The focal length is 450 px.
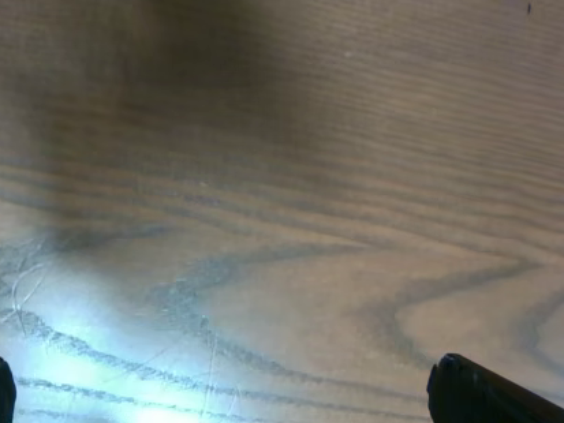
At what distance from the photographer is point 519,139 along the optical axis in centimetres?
27.4

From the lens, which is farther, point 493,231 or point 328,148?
point 493,231

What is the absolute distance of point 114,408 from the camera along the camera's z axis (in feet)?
0.66

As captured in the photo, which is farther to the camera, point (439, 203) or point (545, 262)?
point (545, 262)

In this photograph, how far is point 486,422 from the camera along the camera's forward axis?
0.08 metres

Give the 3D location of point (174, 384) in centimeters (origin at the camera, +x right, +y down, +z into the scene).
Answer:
(-5.3, 8.5, 21.2)

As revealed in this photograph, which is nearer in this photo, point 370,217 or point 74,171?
point 74,171

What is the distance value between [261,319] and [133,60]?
0.14 meters

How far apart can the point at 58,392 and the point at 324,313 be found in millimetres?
137

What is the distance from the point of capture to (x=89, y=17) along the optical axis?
0.20m

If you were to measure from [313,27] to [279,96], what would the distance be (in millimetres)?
40

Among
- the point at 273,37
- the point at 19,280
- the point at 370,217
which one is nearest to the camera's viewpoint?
the point at 19,280

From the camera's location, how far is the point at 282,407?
231 mm

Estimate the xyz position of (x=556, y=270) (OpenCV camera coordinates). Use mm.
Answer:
(162, 36, 286)

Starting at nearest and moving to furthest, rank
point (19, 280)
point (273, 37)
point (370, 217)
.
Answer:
point (19, 280) < point (273, 37) < point (370, 217)

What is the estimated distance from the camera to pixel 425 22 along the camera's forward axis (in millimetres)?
252

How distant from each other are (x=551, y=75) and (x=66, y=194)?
0.909ft

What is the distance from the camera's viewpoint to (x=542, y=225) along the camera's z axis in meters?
0.28

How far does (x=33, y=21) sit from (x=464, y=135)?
22.9 centimetres

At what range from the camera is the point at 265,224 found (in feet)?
0.74

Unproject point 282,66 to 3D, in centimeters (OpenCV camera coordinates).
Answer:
(-0.1, -7.3, 22.6)

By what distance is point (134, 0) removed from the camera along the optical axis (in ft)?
0.66

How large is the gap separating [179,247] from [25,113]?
0.305 feet
